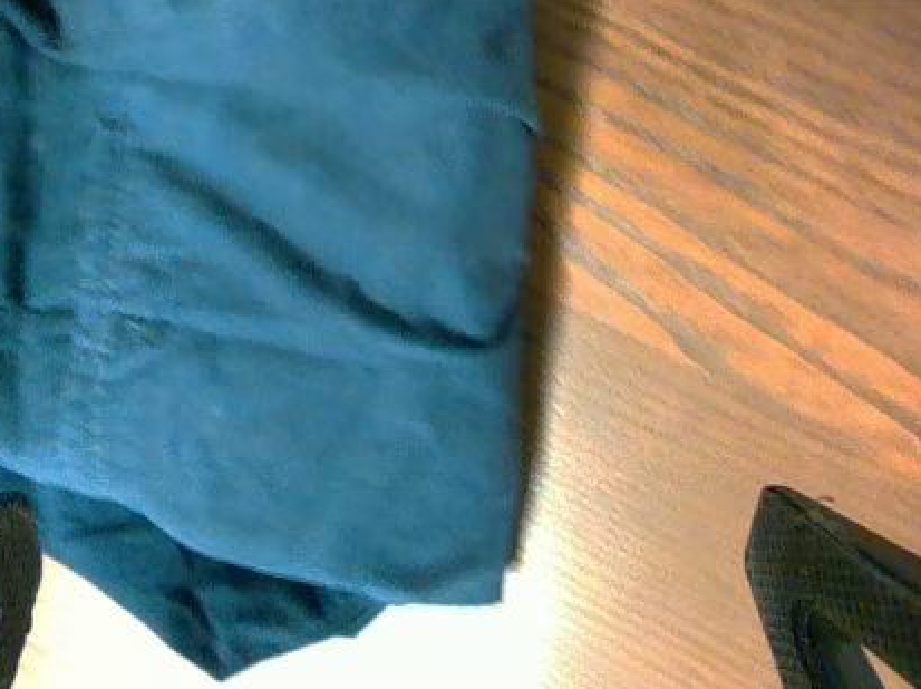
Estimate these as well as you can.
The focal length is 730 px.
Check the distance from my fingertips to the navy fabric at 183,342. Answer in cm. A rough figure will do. About 15cm.
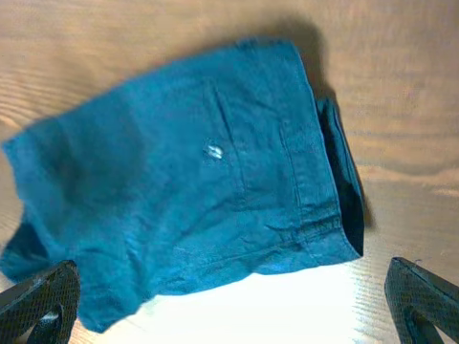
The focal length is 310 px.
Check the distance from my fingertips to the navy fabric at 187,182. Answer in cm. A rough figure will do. About 27cm.
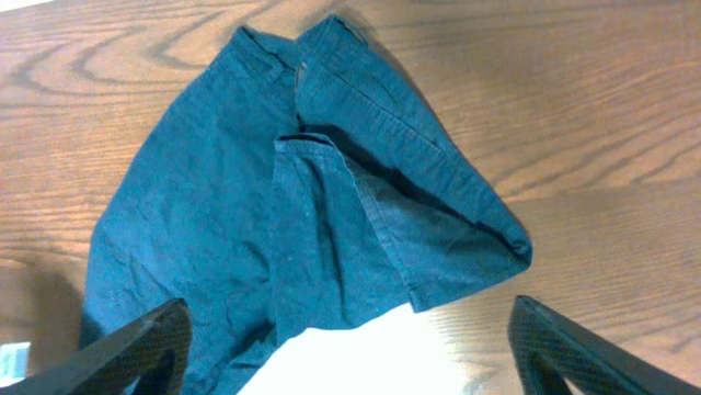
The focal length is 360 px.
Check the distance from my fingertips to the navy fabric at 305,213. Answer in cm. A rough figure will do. About 32cm.
